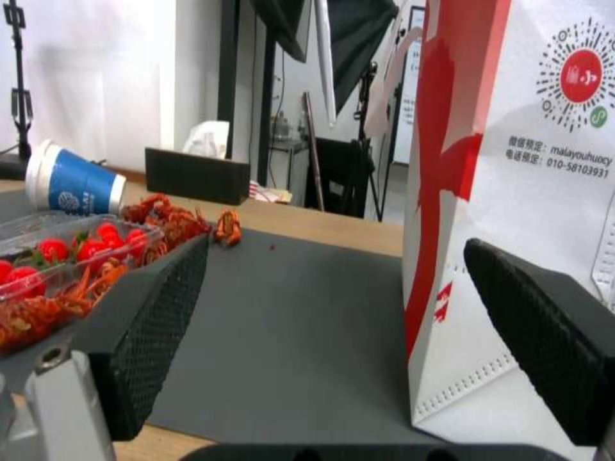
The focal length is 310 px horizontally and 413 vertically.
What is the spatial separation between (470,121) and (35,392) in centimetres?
21.3

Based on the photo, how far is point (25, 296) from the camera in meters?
0.255

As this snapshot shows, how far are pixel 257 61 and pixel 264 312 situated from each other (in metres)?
1.036

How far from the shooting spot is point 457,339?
208 mm

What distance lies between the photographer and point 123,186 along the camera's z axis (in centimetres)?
54.4

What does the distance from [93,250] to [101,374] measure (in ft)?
1.129

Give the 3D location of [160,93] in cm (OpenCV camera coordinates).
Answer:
(-37.1, -26.6, 77.8)

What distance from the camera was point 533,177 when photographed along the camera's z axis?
0.184 meters

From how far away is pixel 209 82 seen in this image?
981mm

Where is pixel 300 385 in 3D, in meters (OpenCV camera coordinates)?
(-0.006, 0.093, 0.254)

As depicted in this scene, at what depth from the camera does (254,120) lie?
131.7 centimetres

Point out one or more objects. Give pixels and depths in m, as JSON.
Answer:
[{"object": "blue paper cup", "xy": [73, 186], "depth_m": 0.500}, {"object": "takeout bag", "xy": [538, 192], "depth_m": 0.186}]

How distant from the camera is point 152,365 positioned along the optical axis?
0.081 meters

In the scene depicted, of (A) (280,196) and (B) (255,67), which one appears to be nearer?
(B) (255,67)

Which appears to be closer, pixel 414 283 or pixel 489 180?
pixel 489 180

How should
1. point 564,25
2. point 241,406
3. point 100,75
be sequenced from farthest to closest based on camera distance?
point 100,75, point 241,406, point 564,25

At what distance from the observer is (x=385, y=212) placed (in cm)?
297.6

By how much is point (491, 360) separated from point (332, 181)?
2.772m
